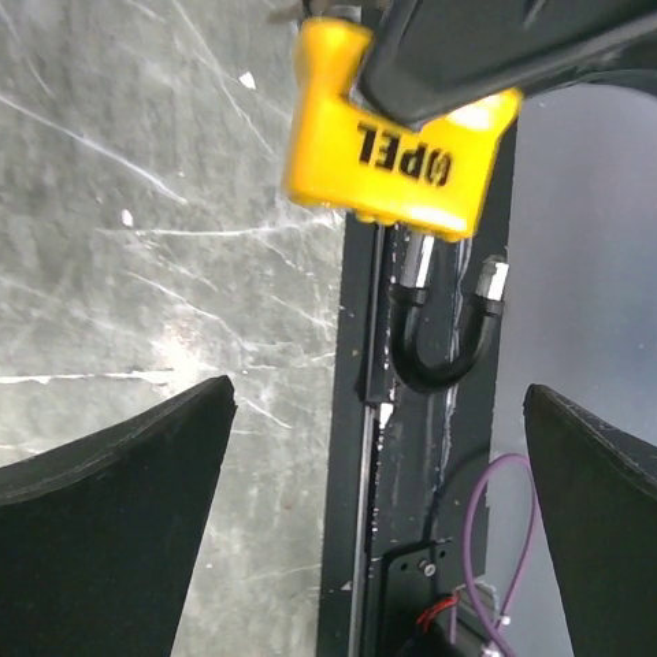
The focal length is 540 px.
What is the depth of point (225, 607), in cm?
34.3
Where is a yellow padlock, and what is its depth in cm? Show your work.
Position in the image: (423, 178)
Opposite edges: (297, 104), (490, 168)
Size in pixels = √((490 - 297)² + (168 - 104)²) = 203 px
Physical size ≈ 4.5 cm
Depth = focal length · physical size / size in pixels = 540 · 4.5 / 203 = 12.0 cm
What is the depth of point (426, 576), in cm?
43.5
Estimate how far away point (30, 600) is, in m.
0.070
